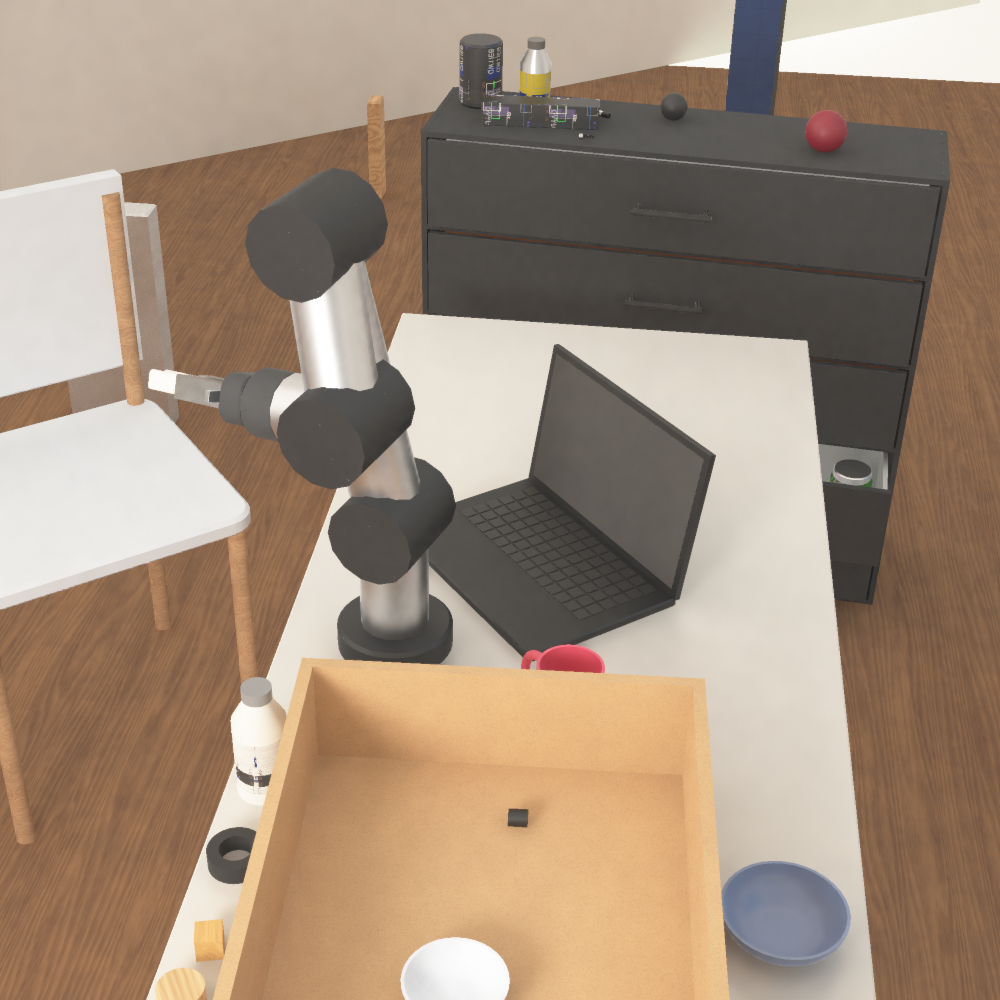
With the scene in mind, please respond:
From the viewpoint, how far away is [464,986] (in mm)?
1379

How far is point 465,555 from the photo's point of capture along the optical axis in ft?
6.283

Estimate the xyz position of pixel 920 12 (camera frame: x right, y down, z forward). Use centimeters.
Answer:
(162.4, -188.2, 610.7)

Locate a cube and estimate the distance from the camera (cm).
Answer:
[209,940], 139.4 cm

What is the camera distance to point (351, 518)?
164.6cm

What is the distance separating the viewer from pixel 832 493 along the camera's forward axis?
8.735ft

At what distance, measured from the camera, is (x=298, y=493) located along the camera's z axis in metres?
3.200

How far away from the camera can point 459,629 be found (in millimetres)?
1813

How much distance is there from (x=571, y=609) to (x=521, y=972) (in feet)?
1.713

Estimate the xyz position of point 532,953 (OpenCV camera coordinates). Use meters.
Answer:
(0.029, 0.406, 1.416)

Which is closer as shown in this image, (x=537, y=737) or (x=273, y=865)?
(x=273, y=865)

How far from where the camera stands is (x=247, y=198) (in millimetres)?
4474

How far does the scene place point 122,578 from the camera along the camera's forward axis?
9.667ft

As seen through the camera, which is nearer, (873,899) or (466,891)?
(466,891)

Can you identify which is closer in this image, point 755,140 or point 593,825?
point 593,825

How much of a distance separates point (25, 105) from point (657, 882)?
3.534 meters

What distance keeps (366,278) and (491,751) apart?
19.43 inches

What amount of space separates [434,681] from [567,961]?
12.05 inches
